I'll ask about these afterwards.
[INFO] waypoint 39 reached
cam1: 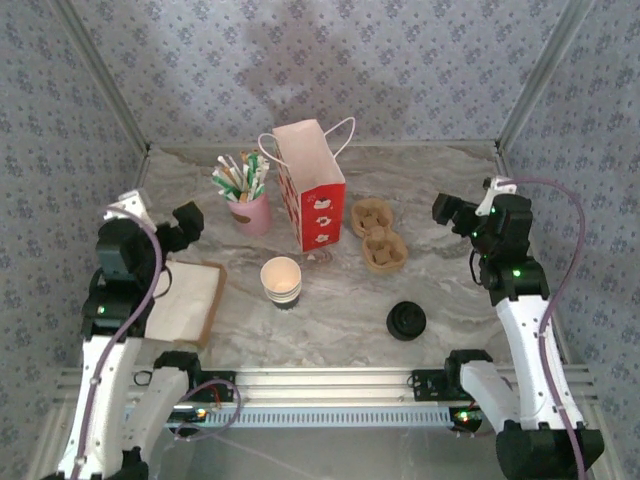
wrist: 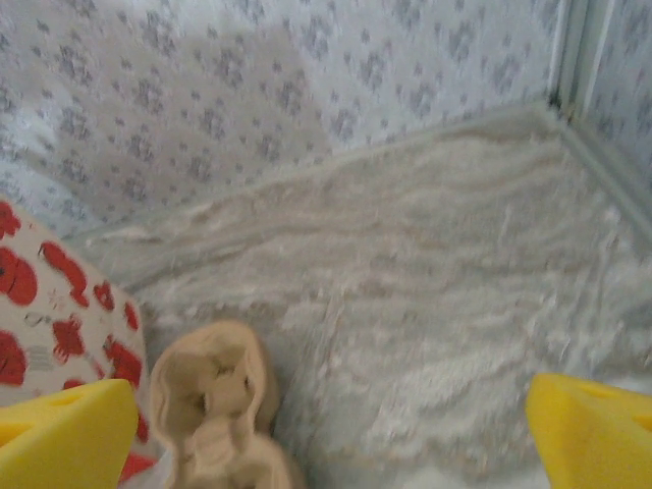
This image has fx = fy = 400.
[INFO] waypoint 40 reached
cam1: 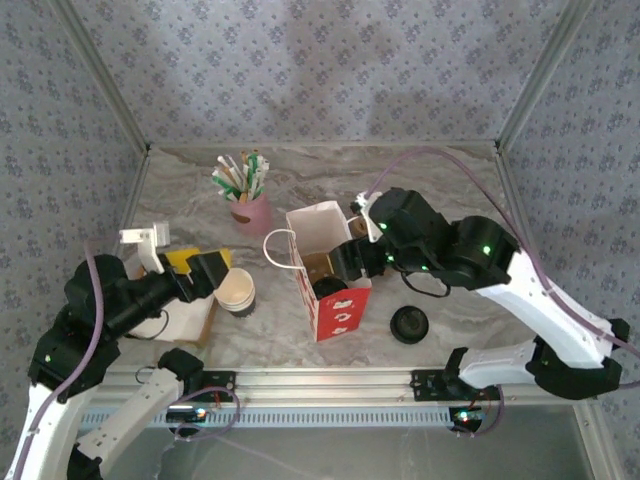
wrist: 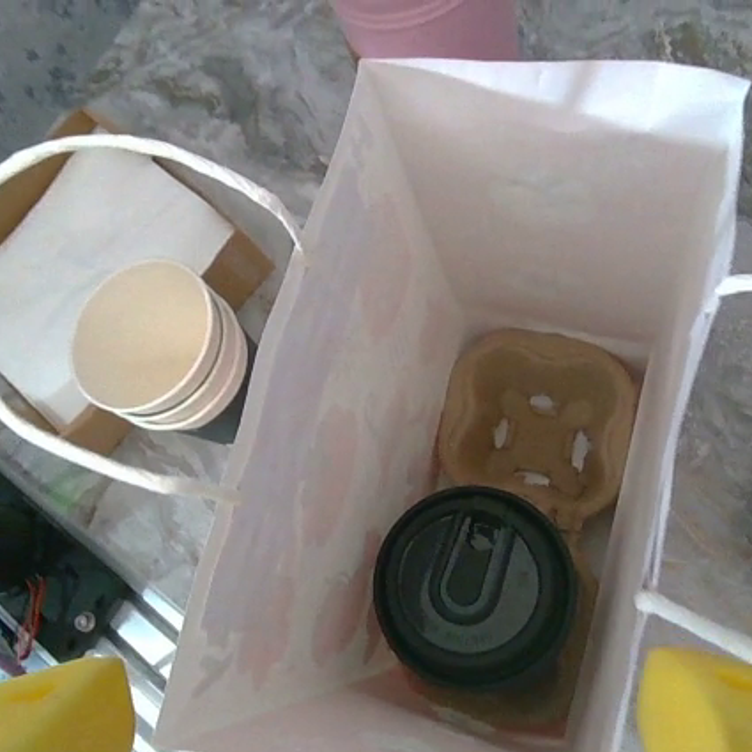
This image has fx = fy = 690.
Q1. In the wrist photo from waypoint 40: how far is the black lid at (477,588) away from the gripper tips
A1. 7.9 in

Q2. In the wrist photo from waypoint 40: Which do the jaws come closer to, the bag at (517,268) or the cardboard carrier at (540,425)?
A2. The bag

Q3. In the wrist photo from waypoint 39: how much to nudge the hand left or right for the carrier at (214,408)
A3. Left: 4.2 in

